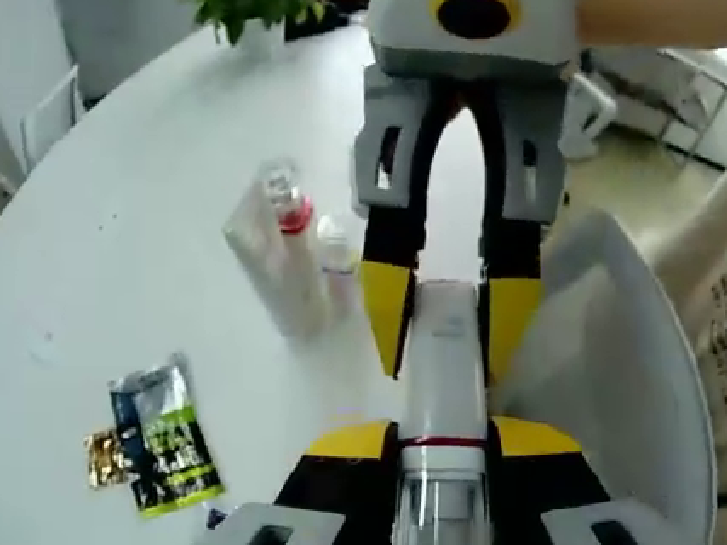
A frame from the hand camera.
Question: Ranking the surface at <523, 360> and the surface at <440, 535> by distance from the camera, which comes out farther?
Answer: the surface at <523, 360>

Question: Give the 3D distance separating the surface at <676, 336> and the white table located at <120, 240>. Measure in centimetres.
Answer: 66.9 centimeters

Question: what is distance between the surface at <440, 535> and the surface at <641, 147>
Measure in centimetres.
Answer: 268.8 centimeters

Question: Which is at less depth: the surface at <641, 147> or the surface at <382, 290>?
Answer: the surface at <382, 290>

